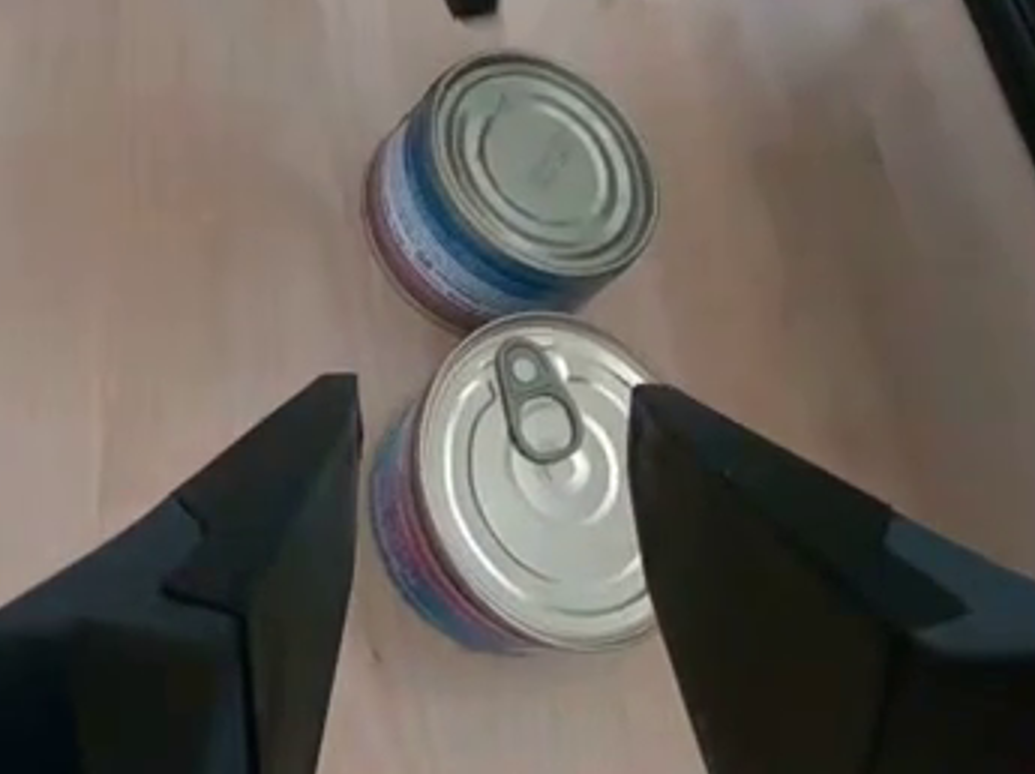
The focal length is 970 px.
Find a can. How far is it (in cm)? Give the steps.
Pixel: (499, 478)
Endpoints: (508, 319), (512, 652)
Apparent size = √((512 − 508)² + (652 − 319)²) = 333 px
Physical size ≈ 8.3 cm
Distance = focal length × physical size / apparent size = 970 × 8.3 / 333 = 24.2 cm
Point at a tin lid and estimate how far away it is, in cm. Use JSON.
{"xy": [538, 148], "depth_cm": 28.9}
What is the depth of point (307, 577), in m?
0.074
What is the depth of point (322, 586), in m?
0.080
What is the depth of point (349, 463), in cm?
8.7
